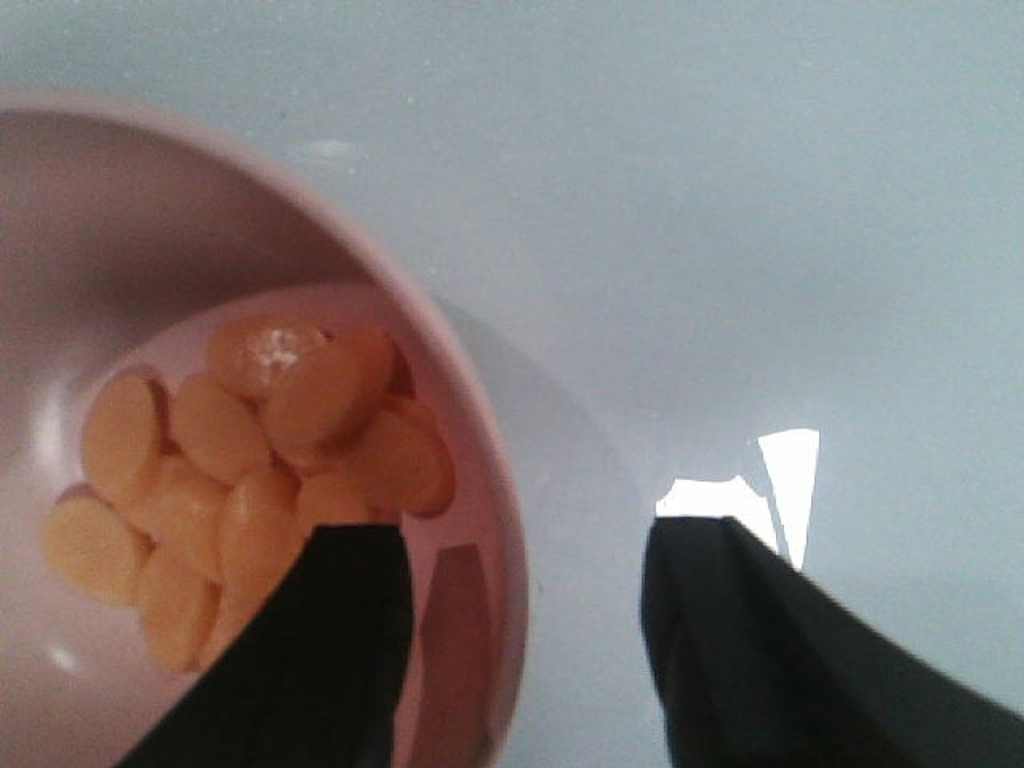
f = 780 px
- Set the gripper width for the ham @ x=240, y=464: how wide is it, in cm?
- 2.1 cm.
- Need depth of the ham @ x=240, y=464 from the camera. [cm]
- 15.4 cm.
